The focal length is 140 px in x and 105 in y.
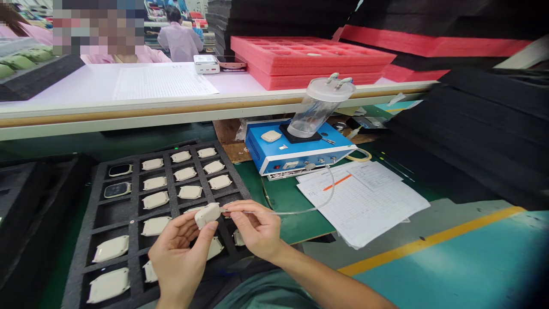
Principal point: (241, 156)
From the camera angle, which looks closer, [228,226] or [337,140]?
[228,226]

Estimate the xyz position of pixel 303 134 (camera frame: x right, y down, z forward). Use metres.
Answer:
(0.162, -0.075, 0.360)

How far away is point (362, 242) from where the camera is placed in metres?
0.315

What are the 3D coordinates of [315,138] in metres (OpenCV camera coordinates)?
(0.196, -0.062, 0.364)

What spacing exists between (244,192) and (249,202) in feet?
0.223

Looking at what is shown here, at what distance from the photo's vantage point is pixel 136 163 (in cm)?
36.2

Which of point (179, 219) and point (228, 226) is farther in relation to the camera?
point (228, 226)

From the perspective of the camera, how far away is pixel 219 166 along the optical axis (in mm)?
362

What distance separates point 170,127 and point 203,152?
1.161ft

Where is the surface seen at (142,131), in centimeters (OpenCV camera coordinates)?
(-45.3, -15.5, 63.7)

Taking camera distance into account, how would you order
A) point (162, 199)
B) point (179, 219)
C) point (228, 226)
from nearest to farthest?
1. point (179, 219)
2. point (228, 226)
3. point (162, 199)

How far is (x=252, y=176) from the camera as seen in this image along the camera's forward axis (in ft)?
1.414

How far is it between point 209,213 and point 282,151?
23.4 cm

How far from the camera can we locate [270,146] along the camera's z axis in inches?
13.61

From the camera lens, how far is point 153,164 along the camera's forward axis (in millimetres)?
367

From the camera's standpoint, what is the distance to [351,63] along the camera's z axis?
0.309 metres

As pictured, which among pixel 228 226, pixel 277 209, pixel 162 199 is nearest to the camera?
pixel 228 226

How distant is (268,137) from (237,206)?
0.722 ft

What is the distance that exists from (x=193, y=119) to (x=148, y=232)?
31.0cm

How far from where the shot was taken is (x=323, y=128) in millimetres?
401

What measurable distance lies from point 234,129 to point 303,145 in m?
0.309

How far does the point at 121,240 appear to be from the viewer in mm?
240
